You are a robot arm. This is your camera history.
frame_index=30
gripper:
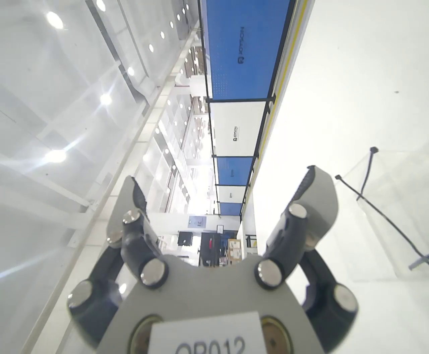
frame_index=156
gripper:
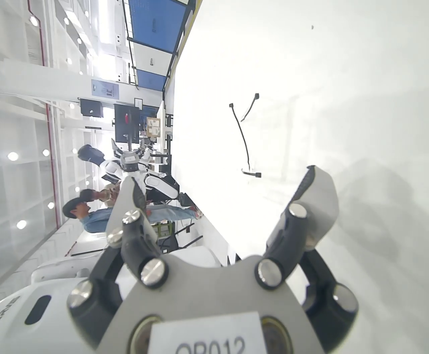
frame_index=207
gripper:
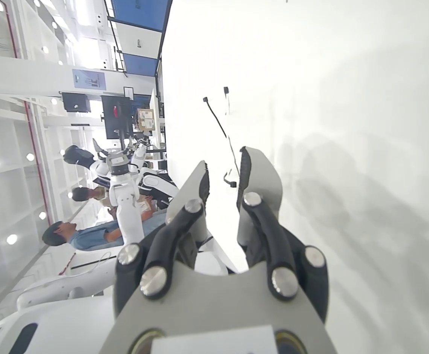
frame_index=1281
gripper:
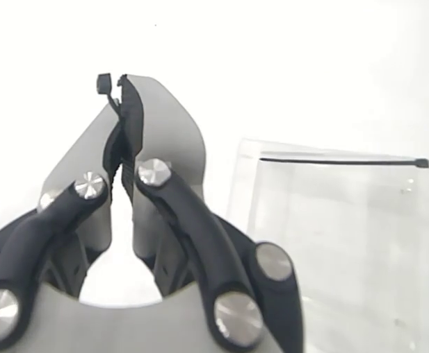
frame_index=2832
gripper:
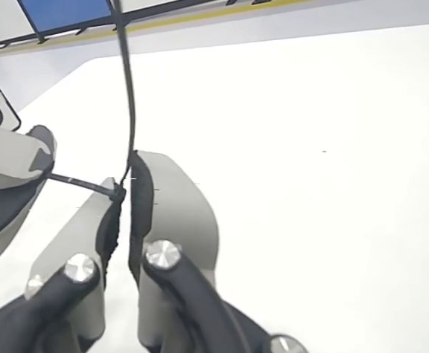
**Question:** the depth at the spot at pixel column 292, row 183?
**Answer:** 0.30 m

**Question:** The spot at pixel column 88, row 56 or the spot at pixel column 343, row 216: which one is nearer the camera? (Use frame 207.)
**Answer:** The spot at pixel column 343, row 216

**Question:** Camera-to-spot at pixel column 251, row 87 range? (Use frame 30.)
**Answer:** 2.30 m

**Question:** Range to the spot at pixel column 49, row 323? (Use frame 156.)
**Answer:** 0.30 m

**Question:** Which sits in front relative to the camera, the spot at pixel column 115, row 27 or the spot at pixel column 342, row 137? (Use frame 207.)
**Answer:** The spot at pixel column 342, row 137

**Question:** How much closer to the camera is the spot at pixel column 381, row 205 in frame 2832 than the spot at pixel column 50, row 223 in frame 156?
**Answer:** 5.07 m

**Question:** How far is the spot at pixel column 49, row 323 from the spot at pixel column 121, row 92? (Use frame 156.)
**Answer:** 5.70 m

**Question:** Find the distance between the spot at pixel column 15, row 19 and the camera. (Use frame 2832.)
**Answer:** 3.45 m

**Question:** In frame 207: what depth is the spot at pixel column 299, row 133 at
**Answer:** 0.12 m

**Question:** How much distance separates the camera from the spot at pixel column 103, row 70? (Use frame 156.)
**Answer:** 5.12 m

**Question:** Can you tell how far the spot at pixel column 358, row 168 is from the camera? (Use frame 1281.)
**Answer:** 0.24 m

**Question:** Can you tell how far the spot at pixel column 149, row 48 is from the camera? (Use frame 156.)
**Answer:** 3.40 m

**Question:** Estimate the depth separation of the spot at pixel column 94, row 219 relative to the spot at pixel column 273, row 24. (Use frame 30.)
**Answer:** 2.96 m

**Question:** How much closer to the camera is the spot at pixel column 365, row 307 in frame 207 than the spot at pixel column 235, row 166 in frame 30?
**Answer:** 3.70 m

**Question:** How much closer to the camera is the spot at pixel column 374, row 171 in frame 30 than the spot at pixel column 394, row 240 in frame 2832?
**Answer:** 0.08 m

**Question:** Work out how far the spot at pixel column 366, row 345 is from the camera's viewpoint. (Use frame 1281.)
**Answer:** 0.23 m

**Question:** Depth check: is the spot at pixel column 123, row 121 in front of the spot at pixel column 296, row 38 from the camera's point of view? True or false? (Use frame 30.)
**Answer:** False

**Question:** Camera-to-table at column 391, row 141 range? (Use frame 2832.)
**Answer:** 0.31 m

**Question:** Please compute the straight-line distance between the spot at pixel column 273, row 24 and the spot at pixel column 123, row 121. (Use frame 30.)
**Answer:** 5.78 m

